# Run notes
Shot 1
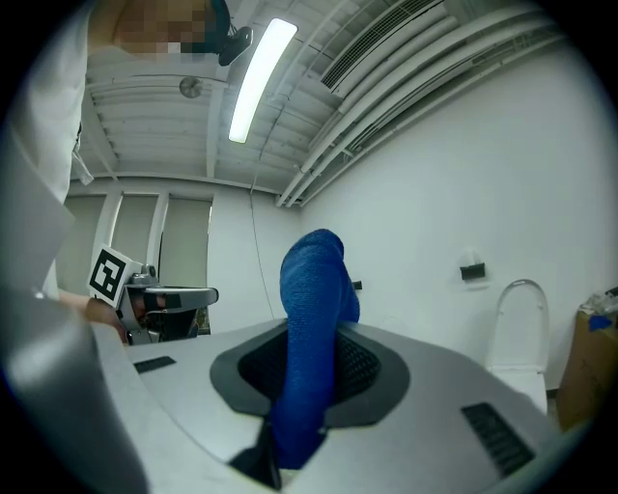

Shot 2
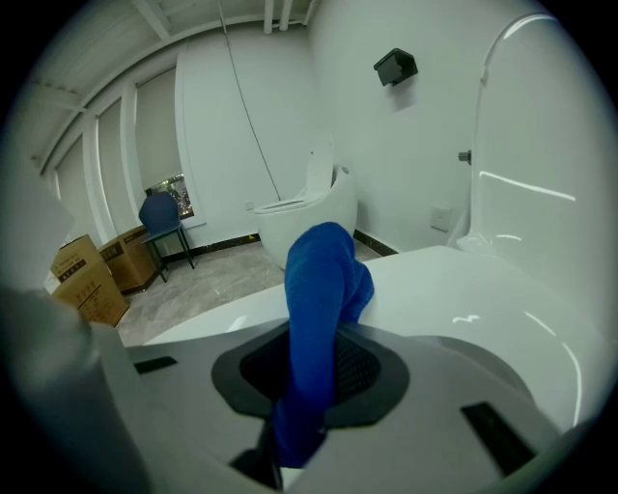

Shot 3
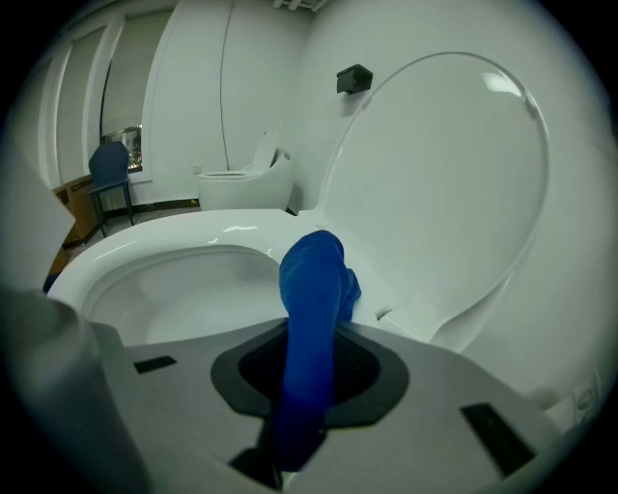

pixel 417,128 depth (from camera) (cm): 15.4
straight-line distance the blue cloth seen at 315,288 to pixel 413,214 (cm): 17.5
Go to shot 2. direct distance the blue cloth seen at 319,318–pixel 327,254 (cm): 4.5
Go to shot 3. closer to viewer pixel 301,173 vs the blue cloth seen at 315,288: blue cloth seen at 315,288
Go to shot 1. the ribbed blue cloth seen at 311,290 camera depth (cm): 9.3
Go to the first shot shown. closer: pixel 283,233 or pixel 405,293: pixel 405,293
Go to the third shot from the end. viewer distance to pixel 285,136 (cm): 154.1
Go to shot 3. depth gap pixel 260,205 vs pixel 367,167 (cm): 66.7
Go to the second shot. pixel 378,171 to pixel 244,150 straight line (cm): 125.7
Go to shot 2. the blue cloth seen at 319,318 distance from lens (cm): 8.6
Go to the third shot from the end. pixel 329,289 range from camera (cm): 9.5
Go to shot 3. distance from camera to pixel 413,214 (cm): 17.3
